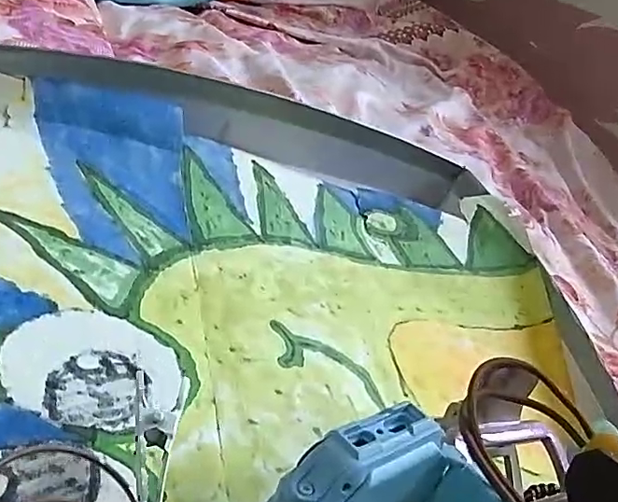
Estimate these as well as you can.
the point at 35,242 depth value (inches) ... 7.0
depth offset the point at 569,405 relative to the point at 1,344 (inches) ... 4.4
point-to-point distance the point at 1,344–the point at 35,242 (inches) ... 1.8
